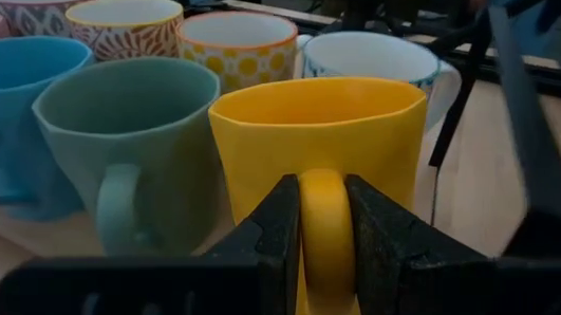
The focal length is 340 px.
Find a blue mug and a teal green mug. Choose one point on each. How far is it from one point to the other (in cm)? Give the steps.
Blue mug: at (7, 68), depth ≈ 23.0 cm
Teal green mug: at (123, 113), depth ≈ 21.7 cm
Gap in the image plane ≈ 9.1 cm
Depth gap = 23.0 − 21.7 = 1.3 cm
Straight-line distance = √(gap in the image plane² + depth gap²) = √(9.1² + 1.3²) = 9.2 cm
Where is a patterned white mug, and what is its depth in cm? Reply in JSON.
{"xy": [348, 52], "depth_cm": 23.7}
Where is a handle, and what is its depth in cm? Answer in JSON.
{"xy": [329, 258], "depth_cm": 8.6}
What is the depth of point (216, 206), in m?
0.223
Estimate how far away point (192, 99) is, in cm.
21.5
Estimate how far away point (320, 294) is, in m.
0.089
